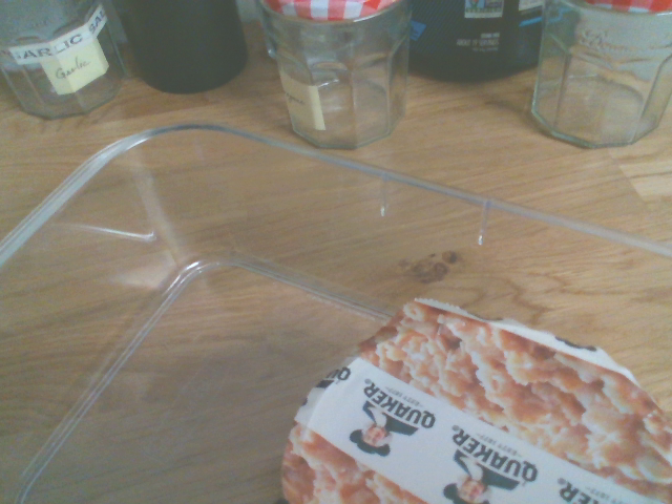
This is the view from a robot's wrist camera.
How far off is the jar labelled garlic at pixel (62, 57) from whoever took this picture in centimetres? 36.9
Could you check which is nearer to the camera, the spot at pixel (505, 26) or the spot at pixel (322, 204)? spot at pixel (322, 204)
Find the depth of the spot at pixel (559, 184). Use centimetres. 33.7
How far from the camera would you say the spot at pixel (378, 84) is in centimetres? 33.6
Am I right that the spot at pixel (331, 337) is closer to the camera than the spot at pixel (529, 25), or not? Yes
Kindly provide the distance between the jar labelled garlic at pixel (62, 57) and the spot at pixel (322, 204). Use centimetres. 19.2
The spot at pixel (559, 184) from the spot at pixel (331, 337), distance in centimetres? 14.9
